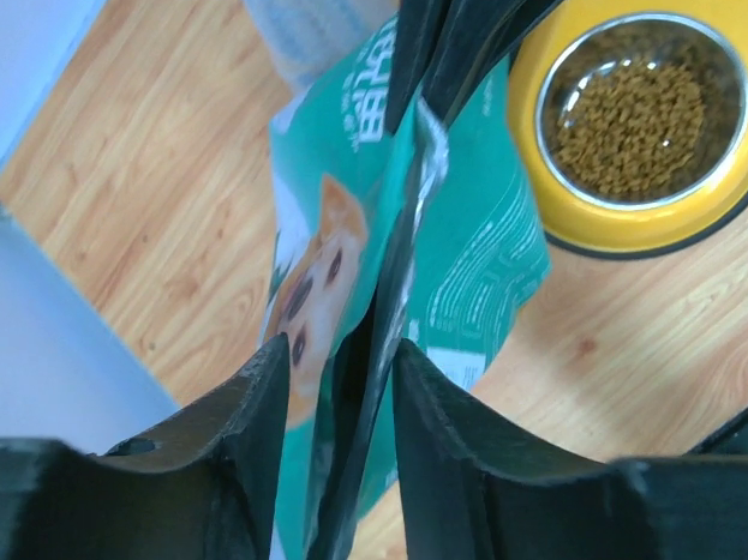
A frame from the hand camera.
Question: Please report the distance between the lens and the brown pet food at pixel (x=627, y=134).
(A) 11 centimeters (B) 21 centimeters (C) 40 centimeters
Answer: C

Question: Tell me if the brown pet food at pixel (x=627, y=134) is wider than 13 centimeters.
(A) No (B) Yes
Answer: A

